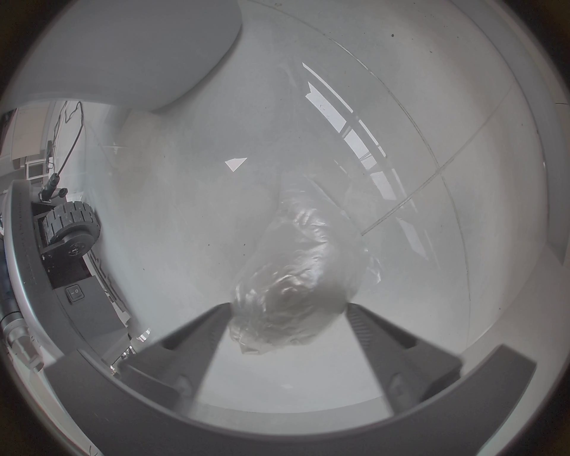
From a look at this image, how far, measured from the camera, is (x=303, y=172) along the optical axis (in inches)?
5.06

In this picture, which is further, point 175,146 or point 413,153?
point 175,146

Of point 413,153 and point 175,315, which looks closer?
point 413,153

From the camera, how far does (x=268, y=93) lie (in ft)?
0.367

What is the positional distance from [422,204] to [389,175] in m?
0.048

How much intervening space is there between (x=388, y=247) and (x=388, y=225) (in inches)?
0.91

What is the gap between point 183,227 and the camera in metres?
0.161

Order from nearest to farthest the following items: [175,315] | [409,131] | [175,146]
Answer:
[409,131] < [175,146] < [175,315]

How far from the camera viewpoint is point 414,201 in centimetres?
12.0

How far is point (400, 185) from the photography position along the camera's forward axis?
0.389 feet

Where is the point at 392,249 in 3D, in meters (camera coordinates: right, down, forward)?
(0.108, 0.022, 0.136)

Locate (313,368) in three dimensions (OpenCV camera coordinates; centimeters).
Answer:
(4.8, 23.7, 20.1)

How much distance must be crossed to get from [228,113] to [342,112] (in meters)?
0.105

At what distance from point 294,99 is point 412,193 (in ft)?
0.456

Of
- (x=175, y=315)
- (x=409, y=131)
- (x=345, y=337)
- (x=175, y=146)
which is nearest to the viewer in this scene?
(x=409, y=131)

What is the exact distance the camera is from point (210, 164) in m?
0.137

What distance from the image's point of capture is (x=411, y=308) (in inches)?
5.93

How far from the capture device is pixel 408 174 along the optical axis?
0.375ft

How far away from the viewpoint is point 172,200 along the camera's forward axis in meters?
0.153

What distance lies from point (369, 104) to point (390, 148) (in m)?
0.044

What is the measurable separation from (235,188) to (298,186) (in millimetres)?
60

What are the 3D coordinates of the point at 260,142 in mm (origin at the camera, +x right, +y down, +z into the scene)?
(-22, -76, 126)

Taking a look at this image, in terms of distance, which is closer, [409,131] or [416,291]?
[409,131]
